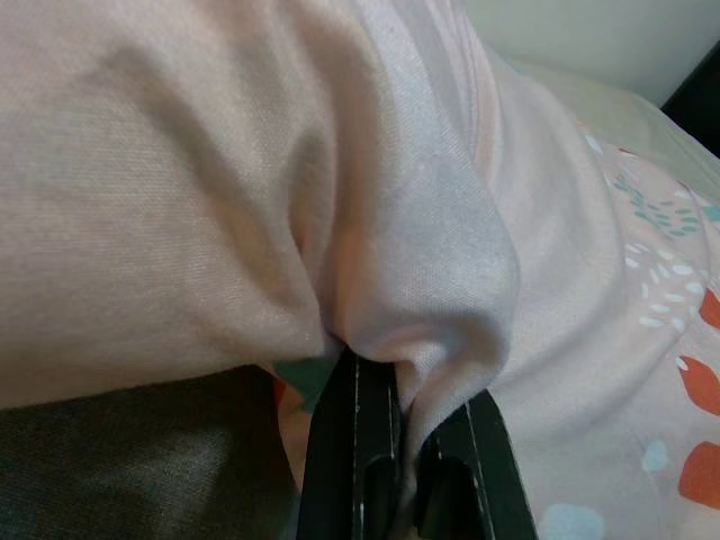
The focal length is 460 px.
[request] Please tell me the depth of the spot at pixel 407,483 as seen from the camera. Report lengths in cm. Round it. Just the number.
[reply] 8
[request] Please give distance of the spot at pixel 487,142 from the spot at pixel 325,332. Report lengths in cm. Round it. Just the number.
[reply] 9
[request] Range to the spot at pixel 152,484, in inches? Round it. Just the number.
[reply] 5
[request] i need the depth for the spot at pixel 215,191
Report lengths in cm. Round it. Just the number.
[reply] 6
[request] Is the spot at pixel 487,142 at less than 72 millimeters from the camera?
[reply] no
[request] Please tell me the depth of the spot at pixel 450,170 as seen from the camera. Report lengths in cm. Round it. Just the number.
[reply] 7
